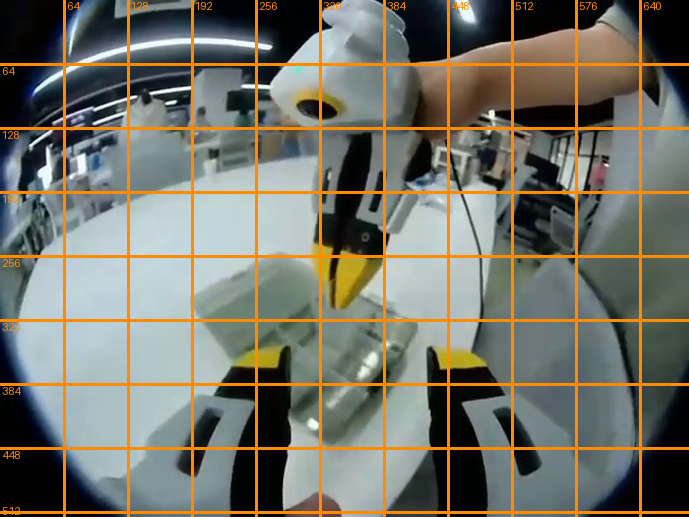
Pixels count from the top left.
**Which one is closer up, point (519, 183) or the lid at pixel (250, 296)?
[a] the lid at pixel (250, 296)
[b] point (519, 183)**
[a] the lid at pixel (250, 296)

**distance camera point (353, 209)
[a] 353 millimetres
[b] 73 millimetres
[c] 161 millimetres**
[c] 161 millimetres

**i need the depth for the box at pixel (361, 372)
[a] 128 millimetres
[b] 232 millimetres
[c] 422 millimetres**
[b] 232 millimetres

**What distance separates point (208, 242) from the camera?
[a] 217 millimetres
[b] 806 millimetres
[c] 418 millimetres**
[c] 418 millimetres

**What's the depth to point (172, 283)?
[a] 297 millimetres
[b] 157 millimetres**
[a] 297 millimetres

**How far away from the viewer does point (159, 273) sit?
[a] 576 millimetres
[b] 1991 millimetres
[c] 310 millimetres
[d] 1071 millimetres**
[c] 310 millimetres

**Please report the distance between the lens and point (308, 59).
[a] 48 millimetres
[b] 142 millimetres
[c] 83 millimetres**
[c] 83 millimetres

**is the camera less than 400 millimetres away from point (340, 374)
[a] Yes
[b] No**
[a] Yes

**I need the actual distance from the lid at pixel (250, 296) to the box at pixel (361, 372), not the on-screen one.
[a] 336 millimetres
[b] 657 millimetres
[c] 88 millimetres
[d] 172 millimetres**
[d] 172 millimetres

